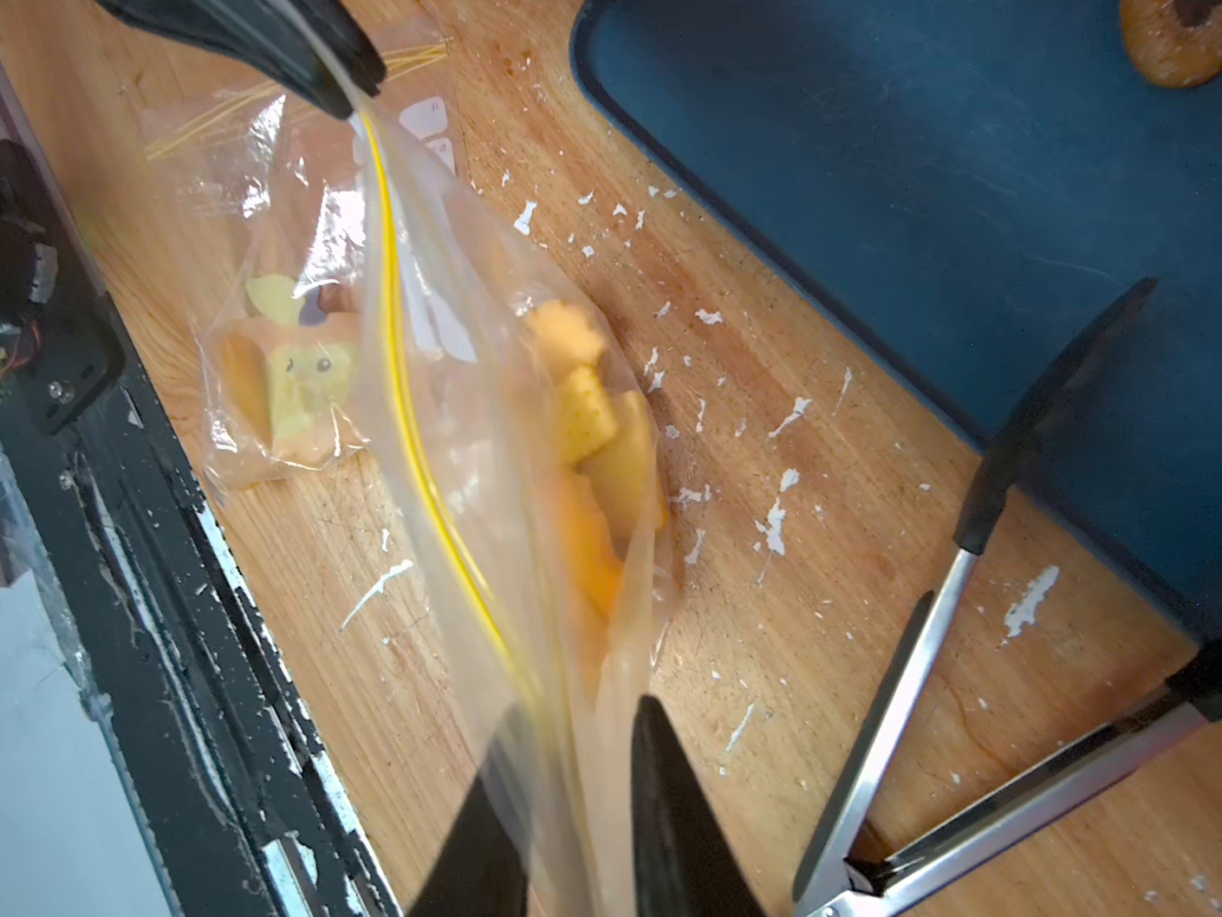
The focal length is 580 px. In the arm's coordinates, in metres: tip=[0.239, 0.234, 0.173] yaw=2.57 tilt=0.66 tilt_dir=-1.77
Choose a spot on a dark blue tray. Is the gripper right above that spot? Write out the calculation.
Dark blue tray: at (859, 61)
Where the gripper would land: (587, 733)
Offset right in the picture ~ 0.075 m
Offset up in the picture ~ 0.204 m
Picture right, in the arm's axes = (cos(yaw), sin(yaw)) = (cos(2.57), sin(2.57)) = (-0.841, 0.541)
Picture up, in the arm's axes = (-sin(yaw), cos(yaw)) = (-0.541, -0.841)
Move = offset right * picture right + offset up * picture up = 0.075 * (-0.841, 0.541) + 0.204 * (-0.541, -0.841) = (-0.173, -0.131) m
Target = tip + move = (0.239, 0.234) + (-0.173, -0.131) = (0.066, 0.103) m
Length of the move = sqrt((-0.173)**2 + (-0.131)**2) = 0.217 m
Lined up (within 0.02 m)? 0.217 >= 0.02, so no
